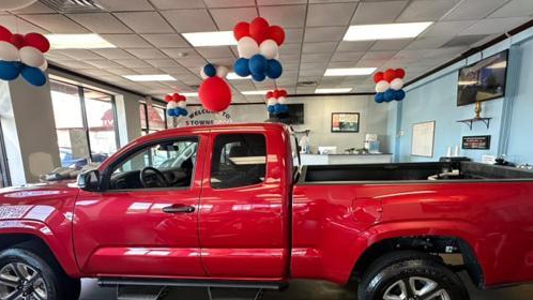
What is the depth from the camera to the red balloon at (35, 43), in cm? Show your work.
Edge pixels: (23, 36), (50, 46)
Actual size across the line of sight ≈ 39.9 cm
Size in pixels = √((50 − 23)² + (46 − 36)²) = 29 px
Focal length ≈ 280 px
Distance = focal length × actual size ÷ size in pixels = 280 × 39.9 ÷ 29 = 385.2 cm
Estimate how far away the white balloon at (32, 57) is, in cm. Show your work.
Edge pixels: (19, 57), (45, 58)
Actual size across the line of sight ≈ 35.0 cm
Size in pixels = √((45 − 19)² + (58 − 57)²) = 26 px
Distance = focal length × actual size ÷ size in pixels = 280 × 35.0 ÷ 26 = 376.9 cm
